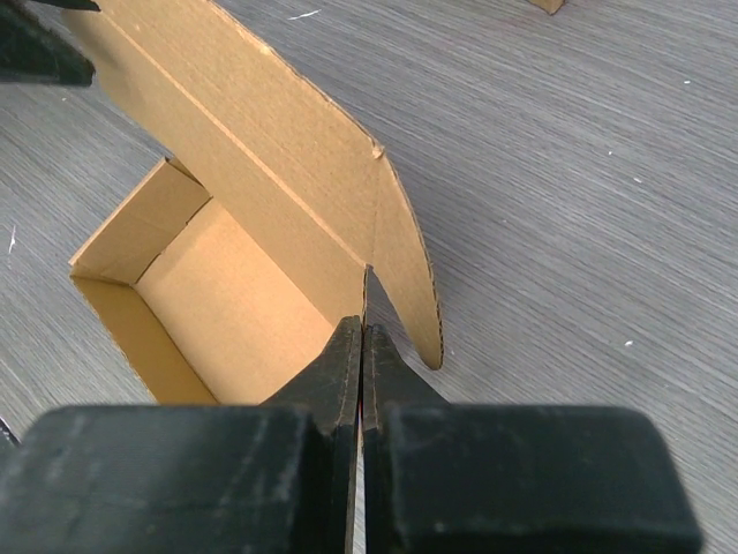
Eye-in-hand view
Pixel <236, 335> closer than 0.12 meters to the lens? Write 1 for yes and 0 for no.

0

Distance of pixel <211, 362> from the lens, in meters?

0.289 meters.

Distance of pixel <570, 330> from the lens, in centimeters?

About 24.2 centimeters.

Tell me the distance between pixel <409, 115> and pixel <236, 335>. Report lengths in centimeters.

It comes to 18.0 centimeters.

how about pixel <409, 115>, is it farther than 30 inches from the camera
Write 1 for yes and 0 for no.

0

